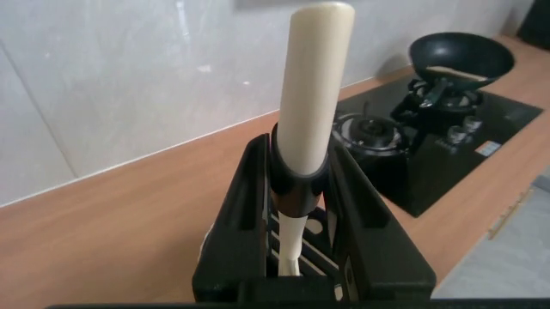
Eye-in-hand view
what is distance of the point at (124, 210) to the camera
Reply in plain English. Along the camera's viewing axis, the point at (124, 210) is 53.7 centimeters out.
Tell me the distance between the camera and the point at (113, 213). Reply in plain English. The distance from the camera to the point at (113, 213) is 53.0 centimeters.
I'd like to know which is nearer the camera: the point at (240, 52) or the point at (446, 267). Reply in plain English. Out of the point at (240, 52) and the point at (446, 267), closest to the camera is the point at (446, 267).
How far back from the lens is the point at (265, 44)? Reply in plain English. The photo places the point at (265, 44) at a depth of 74.0 centimeters.
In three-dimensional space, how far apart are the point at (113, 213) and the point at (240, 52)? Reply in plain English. The Euclidean distance from the point at (113, 213) to the point at (240, 52) measures 46.6 centimeters.
